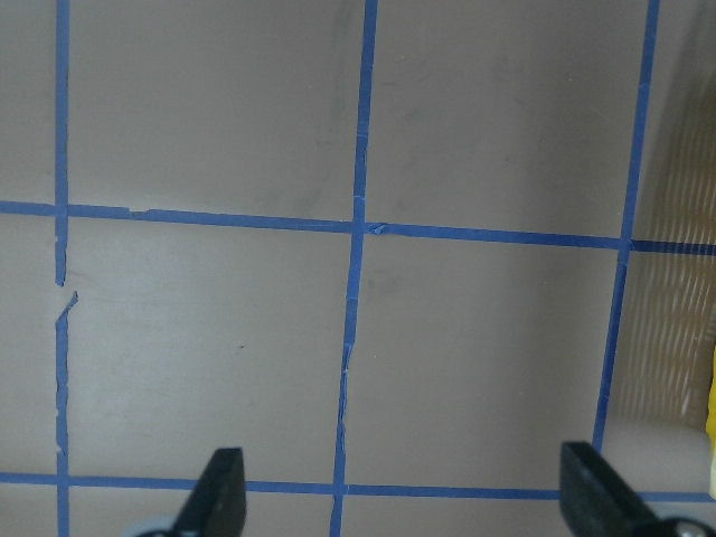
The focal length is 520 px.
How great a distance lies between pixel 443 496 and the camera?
48.7cm

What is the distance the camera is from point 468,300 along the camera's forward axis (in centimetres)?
46.1

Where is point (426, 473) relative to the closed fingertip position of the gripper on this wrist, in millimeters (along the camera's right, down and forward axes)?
(50, 133, 322)

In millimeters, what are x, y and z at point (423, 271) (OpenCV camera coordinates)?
(55, 2, 455)

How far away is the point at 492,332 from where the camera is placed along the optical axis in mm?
467

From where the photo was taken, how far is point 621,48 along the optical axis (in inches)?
17.25

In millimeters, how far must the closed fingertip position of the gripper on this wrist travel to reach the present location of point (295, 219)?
307

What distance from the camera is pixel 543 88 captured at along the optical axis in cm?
43.9

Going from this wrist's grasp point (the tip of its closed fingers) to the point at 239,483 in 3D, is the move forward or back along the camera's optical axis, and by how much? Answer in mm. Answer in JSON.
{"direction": "back", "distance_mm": 20}

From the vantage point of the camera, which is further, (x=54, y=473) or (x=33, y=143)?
(x=54, y=473)

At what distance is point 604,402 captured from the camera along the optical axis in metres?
0.48

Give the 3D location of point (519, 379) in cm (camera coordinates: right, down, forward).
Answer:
(14.5, 10.2, 47.5)

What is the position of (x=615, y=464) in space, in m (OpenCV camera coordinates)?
(0.242, 0.186, 0.492)

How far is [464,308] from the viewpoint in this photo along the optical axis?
0.46 meters

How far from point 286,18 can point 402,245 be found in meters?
0.21

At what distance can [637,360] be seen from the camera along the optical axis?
479mm

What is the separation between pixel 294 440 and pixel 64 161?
30.7 centimetres

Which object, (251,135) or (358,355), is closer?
(251,135)

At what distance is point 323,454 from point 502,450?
0.544ft

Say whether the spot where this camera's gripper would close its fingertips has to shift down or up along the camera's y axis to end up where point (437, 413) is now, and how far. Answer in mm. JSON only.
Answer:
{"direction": "down", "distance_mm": 74}

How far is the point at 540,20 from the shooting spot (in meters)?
0.43

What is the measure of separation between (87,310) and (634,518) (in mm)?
443

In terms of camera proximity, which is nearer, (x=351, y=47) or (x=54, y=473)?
(x=351, y=47)

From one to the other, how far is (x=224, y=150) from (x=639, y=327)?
1.311 ft

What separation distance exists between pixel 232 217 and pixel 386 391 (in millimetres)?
204
